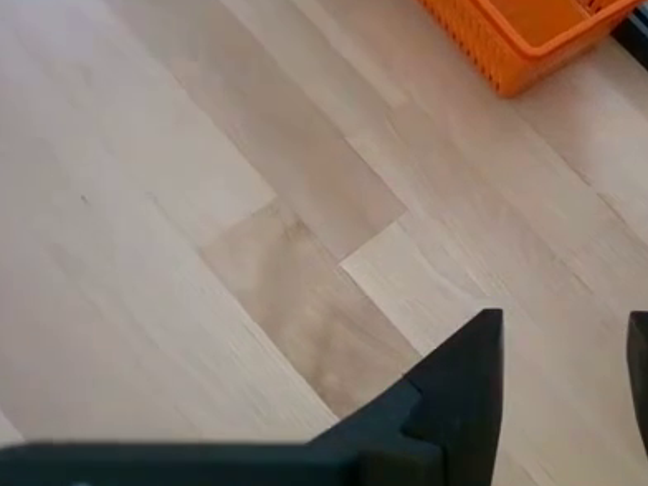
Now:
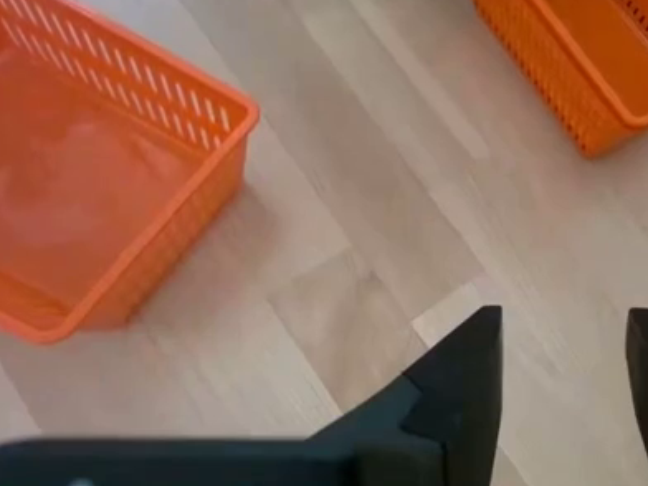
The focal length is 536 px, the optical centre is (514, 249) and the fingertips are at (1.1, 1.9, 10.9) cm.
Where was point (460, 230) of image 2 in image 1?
[381, 174]
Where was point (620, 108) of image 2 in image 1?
[517, 39]
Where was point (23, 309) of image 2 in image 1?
out of view
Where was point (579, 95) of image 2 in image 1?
[484, 33]
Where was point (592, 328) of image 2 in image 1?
[517, 256]
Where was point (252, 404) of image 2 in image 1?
[189, 348]
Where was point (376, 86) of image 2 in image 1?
[287, 43]
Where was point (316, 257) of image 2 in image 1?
[243, 209]
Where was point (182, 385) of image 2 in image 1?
[117, 334]
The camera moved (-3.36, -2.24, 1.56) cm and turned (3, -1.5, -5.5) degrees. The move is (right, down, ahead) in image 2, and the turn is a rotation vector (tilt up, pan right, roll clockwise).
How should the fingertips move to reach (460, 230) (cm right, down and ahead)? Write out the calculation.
Match in image 1: (381, 174)
Lens distortion: small
With the camera's turn undone = (381, 174) rotated by (-3, 1.5, 5.5) degrees = (403, 191)
Disparity in x = 403 - 460 = -57 px
Pixels from centre = 403 - 514 = -111 px
Depth = (focal length * move right - pixels from centre * move ahead) / disparity = (536 * (-3.36) - (-111) * 1.56) / (-57) = (-1800.96 - (-173.16)) / (-57) = -1627.8 / (-57) = 28.6 cm
Right of the camera = (x - centre x) * depth / focal length = (460 - 514) * 28.6 / 536 = -2.9 cm
Down from the camera = (y - centre y) * depth / focal length = (230 - 249) * 28.6 / 536 = -1.0 cm
Offset = (right, down, depth) - fingertips = (-2.9, -1.0, 28.6) - (1.1, 1.9, 10.9) = (-4.0, -2.9, 17.7) cm
Between the fingers? no
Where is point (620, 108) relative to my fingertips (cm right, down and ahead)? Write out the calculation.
Match in image 1: (517, 39)
Lens distortion: small
With the camera's turn undone = (517, 39) rotated by (-3, 1.5, 5.5) degrees = (549, 72)
Disparity in x = 549 - 620 = -71 px
Pixels from centre = 549 - 514 = 35 px
Depth = (focal length * move right - pixels from centre * move ahead) / disparity = (536 * (-3.36) - 35 * 1.56) / (-71) = (-1800.96 - 54.6) / (-71) = -1855.56 / (-71) = 26.1 cm
Right of the camera = (x - centre x) * depth / focal length = (620 - 514) * 26.1 / 536 = 5.2 cm
Down from the camera = (y - centre y) * depth / focal length = (108 - 249) * 26.1 / 536 = -6.9 cm
Offset = (right, down, depth) - fingertips = (5.2, -6.9, 26.1) - (1.1, 1.9, 10.9) = (4.1, -8.8, 15.2) cm
Between the fingers? no
